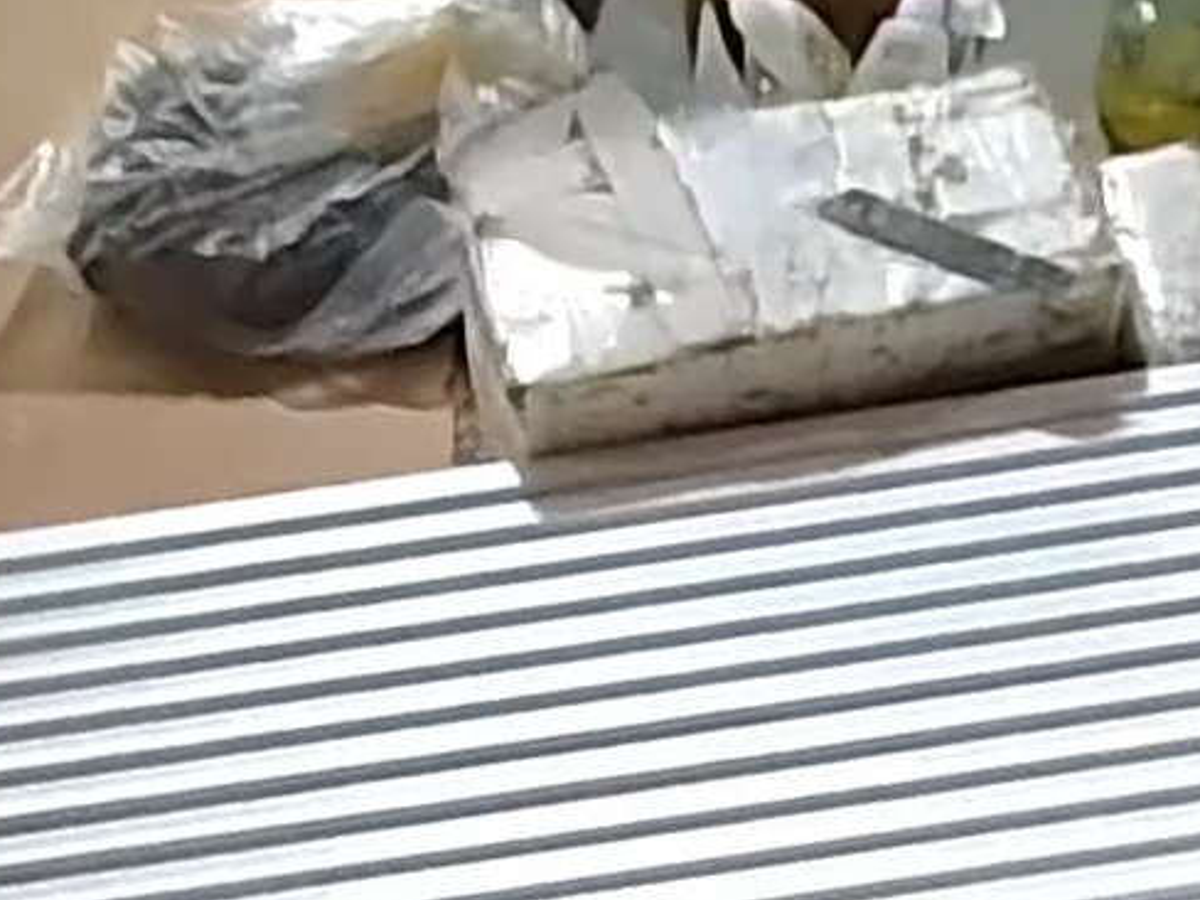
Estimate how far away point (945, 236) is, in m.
0.638
